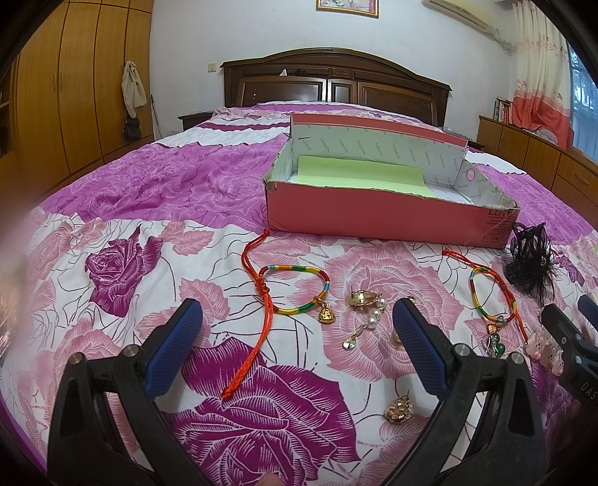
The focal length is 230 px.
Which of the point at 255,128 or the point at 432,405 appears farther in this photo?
the point at 255,128

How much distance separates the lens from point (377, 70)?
1.458 meters

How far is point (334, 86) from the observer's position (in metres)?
1.548

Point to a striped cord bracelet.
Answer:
(295, 290)

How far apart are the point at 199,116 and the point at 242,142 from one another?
1374mm

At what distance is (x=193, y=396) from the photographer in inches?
3.22

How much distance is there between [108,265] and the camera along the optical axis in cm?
15.0

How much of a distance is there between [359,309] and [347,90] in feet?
6.300

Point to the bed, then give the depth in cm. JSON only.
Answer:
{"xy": [179, 187], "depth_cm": 28.0}

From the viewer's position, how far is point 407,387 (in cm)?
8.9

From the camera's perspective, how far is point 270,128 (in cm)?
72.3

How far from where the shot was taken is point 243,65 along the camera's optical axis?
1.525 meters

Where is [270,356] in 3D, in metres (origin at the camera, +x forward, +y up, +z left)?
(0.106, -0.060, 0.013)

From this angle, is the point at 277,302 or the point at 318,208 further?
the point at 318,208

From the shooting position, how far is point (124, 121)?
1.429 metres

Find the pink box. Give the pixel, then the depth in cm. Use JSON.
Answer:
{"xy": [373, 215], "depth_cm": 17.7}

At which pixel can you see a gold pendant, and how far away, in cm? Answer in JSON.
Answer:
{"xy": [399, 409], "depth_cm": 7.9}

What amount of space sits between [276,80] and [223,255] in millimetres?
1910

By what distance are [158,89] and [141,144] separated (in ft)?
1.987

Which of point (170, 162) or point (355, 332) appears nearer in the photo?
point (355, 332)

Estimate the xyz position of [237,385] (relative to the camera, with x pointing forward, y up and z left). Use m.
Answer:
(0.091, -0.070, 0.028)
